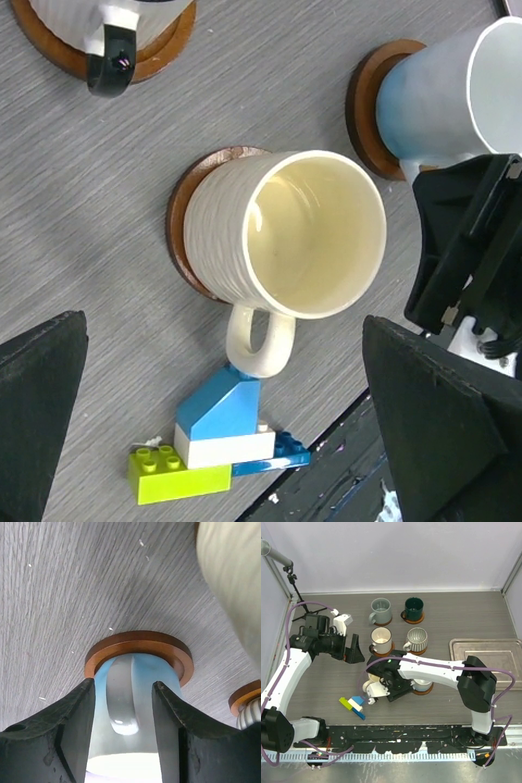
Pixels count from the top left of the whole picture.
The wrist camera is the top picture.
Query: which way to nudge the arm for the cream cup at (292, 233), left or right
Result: Right.
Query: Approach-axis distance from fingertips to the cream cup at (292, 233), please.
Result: ~148 mm.
